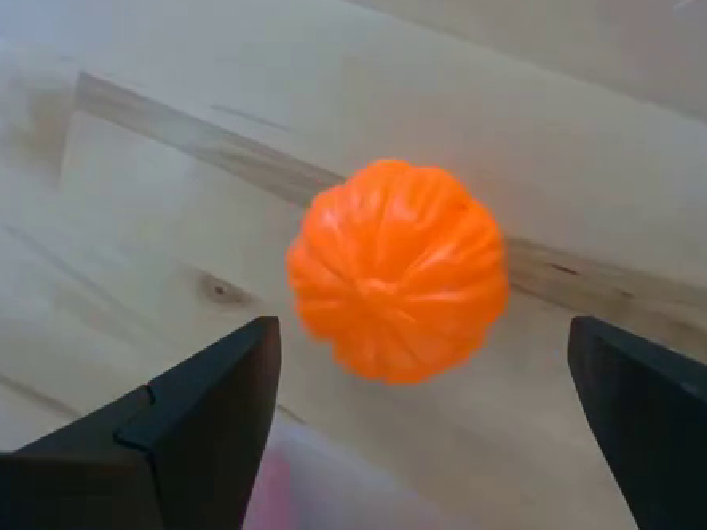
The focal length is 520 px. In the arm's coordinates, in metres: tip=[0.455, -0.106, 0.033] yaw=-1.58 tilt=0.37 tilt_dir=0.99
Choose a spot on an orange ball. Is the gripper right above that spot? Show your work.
Orange ball: at (396, 268)
Going straight down, the gripper lands at: (442, 334)
Offset right in the picture ≈ -0.010 m
Offset up in the picture ≈ 0.014 m
Picture right, in the arm's axes = (cos(yaw), sin(yaw)) = (cos(-1.58), sin(-1.58)) = (-0.009, -1.000)
Picture up, in the arm's axes = (-sin(yaw), cos(yaw)) = (1.000, -0.009)
Move = offset right · picture right + offset up · picture up = -0.010 · (-0.009, -1.000) + 0.014 · (1.000, -0.009) = (0.014, 0.010) m
Goal = tip + move = (0.455, -0.106) + (0.014, 0.010) = (0.469, -0.096) m
Distance to move = √(0.014² + 0.010²) = 0.017 m
Lined up (within 0.02 m)? 0.017 < 0.02, so yes
